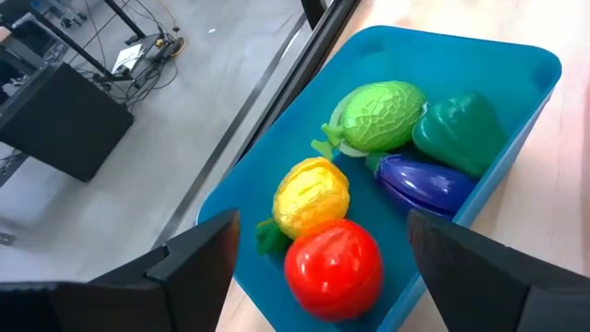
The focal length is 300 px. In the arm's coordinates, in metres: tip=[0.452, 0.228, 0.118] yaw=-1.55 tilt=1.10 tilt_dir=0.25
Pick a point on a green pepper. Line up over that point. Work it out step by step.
Green pepper: pixel (461, 134)
Where the gripper would land: (363, 273)
Gap right in the picture ≈ 0.069 m
Gap up in the picture ≈ 0.072 m
Picture right, in the arm's axes = (cos(yaw), sin(yaw)) = (cos(-1.55), sin(-1.55)) = (0.021, -1.000)
Picture up, in the arm's axes = (-sin(yaw), cos(yaw)) = (1.000, 0.021)
Move = gap right * picture right + gap up * picture up = 0.069 * (0.021, -1.000) + 0.072 * (1.000, 0.021) = (0.073, -0.067) m
Goal = tip + move = (0.452, 0.228) + (0.073, -0.067) = (0.525, 0.161) m
Distance to move = sqrt(0.073^2 + (-0.067)^2) = 0.099 m
Lined up to begin with (within 0.02 m)? 0.099 >= 0.02, so no
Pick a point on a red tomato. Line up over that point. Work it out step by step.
Red tomato: pixel (334, 268)
Where the gripper would land: (363, 273)
Gap right in the picture ≈ -0.014 m
Gap up in the picture ≈ 0.002 m
Picture right, in the arm's axes = (cos(yaw), sin(yaw)) = (cos(-1.55), sin(-1.55)) = (0.021, -1.000)
Picture up, in the arm's axes = (-sin(yaw), cos(yaw)) = (1.000, 0.021)
Move = gap right * picture right + gap up * picture up = -0.014 * (0.021, -1.000) + 0.002 * (1.000, 0.021) = (0.002, 0.014) m
Goal = tip + move = (0.452, 0.228) + (0.002, 0.014) = (0.454, 0.242) m
Distance to move = sqrt(0.002^2 + 0.014^2) = 0.014 m
Lined up to begin with (within 0.02 m)? 0.014 < 0.02, so yes
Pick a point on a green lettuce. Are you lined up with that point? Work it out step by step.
Green lettuce: pixel (380, 116)
Where the gripper would land: (363, 273)
Gap right in the picture ≈ 0.027 m
Gap up in the picture ≈ 0.099 m
Picture right, in the arm's axes = (cos(yaw), sin(yaw)) = (cos(-1.55), sin(-1.55)) = (0.021, -1.000)
Picture up, in the arm's axes = (-sin(yaw), cos(yaw)) = (1.000, 0.021)
Move = gap right * picture right + gap up * picture up = 0.027 * (0.021, -1.000) + 0.099 * (1.000, 0.021) = (0.100, -0.025) m
Goal = tip + move = (0.452, 0.228) + (0.100, -0.025) = (0.552, 0.203) m
Distance to move = sqrt(0.100^2 + (-0.025)^2) = 0.103 m
Lined up (within 0.02 m)? 0.103 >= 0.02, so no
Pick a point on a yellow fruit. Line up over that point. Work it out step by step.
Yellow fruit: pixel (312, 195)
Where the gripper would land: (363, 273)
Gap right in the picture ≈ -0.025 m
Gap up in the picture ≈ 0.052 m
Picture right, in the arm's axes = (cos(yaw), sin(yaw)) = (cos(-1.55), sin(-1.55)) = (0.021, -1.000)
Picture up, in the arm's axes = (-sin(yaw), cos(yaw)) = (1.000, 0.021)
Move = gap right * picture right + gap up * picture up = -0.025 * (0.021, -1.000) + 0.052 * (1.000, 0.021) = (0.051, 0.026) m
Goal = tip + move = (0.452, 0.228) + (0.051, 0.026) = (0.503, 0.254) m
Distance to move = sqrt(0.051^2 + 0.026^2) = 0.057 m
Lined up to begin with (within 0.02 m)? 0.057 >= 0.02, so no
